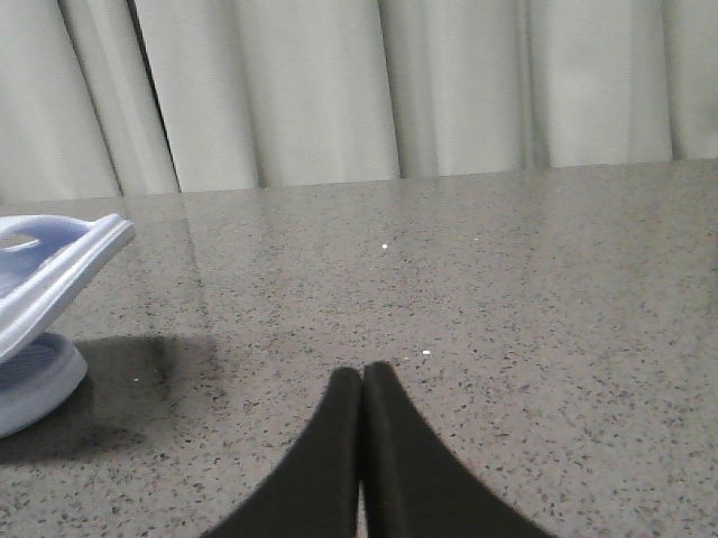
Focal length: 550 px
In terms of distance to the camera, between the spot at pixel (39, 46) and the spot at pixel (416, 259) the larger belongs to the spot at pixel (39, 46).
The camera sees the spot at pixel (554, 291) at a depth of 345 mm.
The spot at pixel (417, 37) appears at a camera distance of 579 mm.
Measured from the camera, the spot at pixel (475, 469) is 217 mm away.
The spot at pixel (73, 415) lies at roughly 274 mm from the camera.
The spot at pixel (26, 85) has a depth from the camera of 631 mm.
